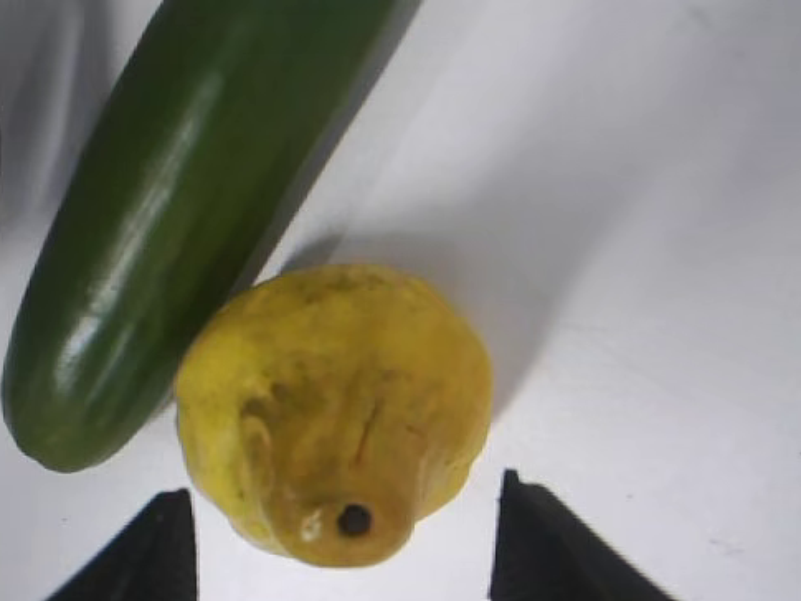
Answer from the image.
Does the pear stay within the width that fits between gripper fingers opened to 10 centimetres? Yep.
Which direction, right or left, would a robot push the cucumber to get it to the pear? Right.
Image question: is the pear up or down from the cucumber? Down.
